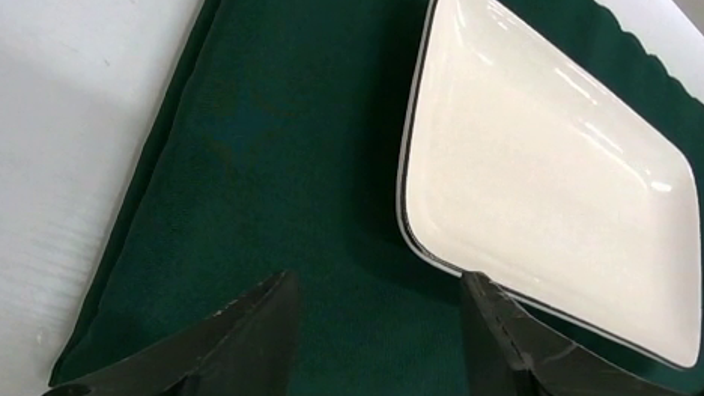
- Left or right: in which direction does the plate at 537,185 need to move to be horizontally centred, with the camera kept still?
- left
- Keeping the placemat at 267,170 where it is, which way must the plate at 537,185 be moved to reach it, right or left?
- left
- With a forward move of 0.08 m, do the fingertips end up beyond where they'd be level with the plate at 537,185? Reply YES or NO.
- NO
